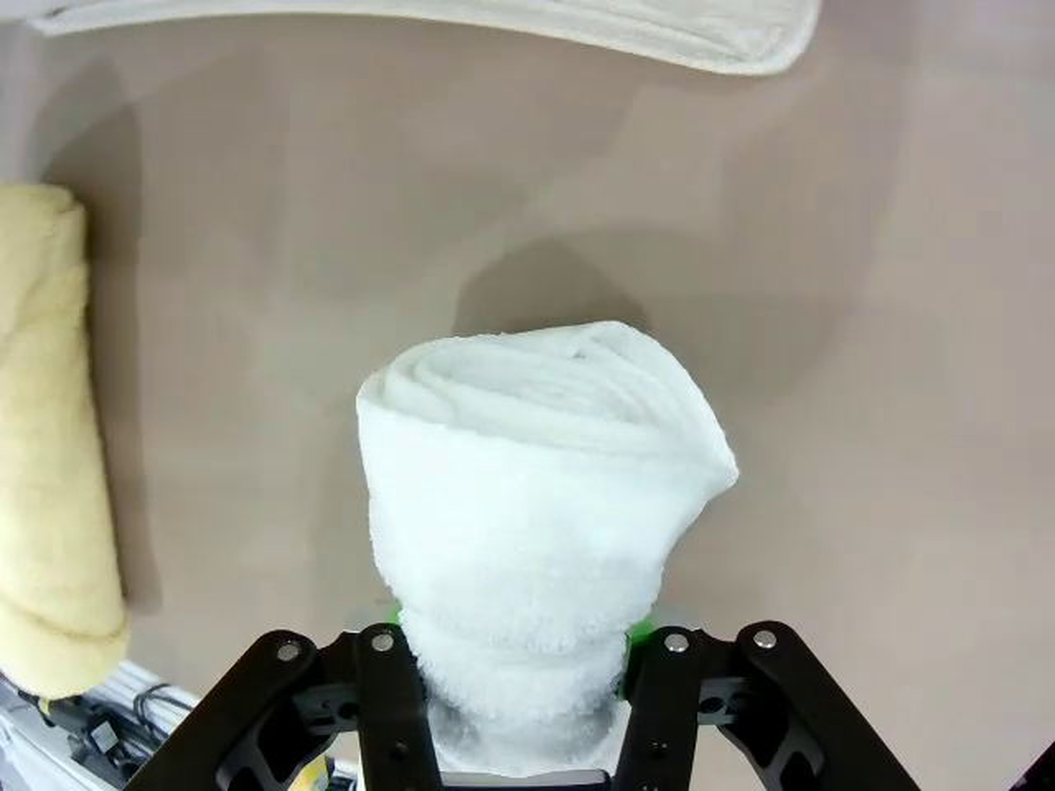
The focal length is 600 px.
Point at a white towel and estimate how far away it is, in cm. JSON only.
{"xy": [544, 462], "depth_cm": 9.6}
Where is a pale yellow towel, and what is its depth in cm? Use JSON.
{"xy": [63, 625], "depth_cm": 18.0}
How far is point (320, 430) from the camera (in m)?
0.186
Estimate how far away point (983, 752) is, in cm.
19.9
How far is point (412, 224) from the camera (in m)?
0.158
